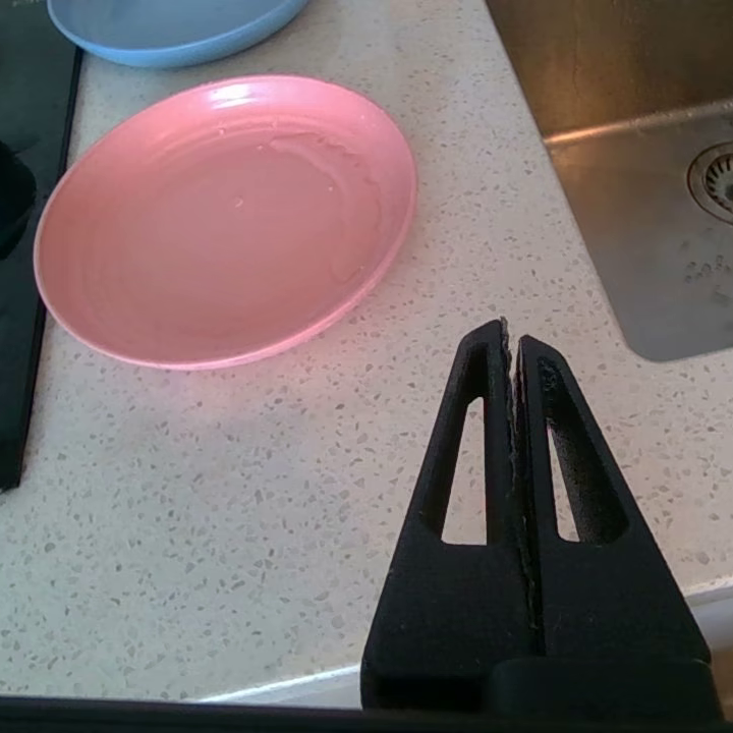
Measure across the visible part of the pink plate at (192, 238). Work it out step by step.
True size: about 19.8 cm
Opposite edges: (47, 304), (406, 143)
Size in pixels = sqrt((406 - 47)^2 + (304 - 143)^2) = 393 px
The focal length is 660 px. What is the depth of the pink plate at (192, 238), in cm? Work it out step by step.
Depth = focal length * true size / size in pixels = 660 * 19.8 / 393 = 33.3 cm
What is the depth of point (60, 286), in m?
0.33
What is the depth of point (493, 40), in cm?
43.8
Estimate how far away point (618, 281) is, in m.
0.58
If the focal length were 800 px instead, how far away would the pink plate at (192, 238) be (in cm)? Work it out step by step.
Depth = focal length * true size / size in pixels = 800 * 19.8 / 393 = 40.3 cm
